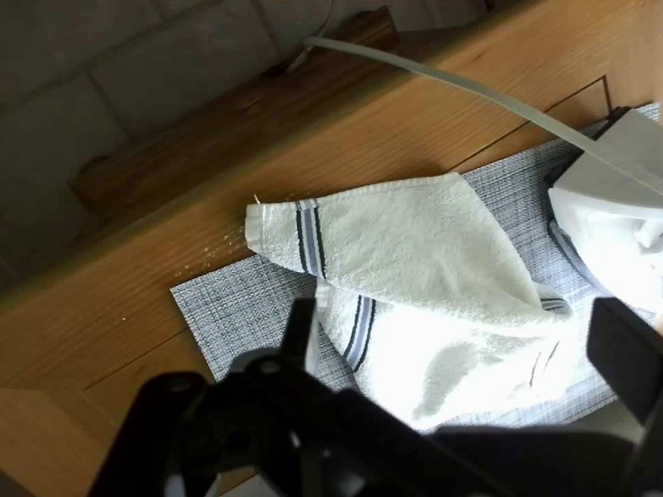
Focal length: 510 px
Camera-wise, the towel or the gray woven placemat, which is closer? gray woven placemat
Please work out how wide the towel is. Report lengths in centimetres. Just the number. 16.4
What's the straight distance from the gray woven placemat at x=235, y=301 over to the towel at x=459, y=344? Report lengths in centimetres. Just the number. 20.2
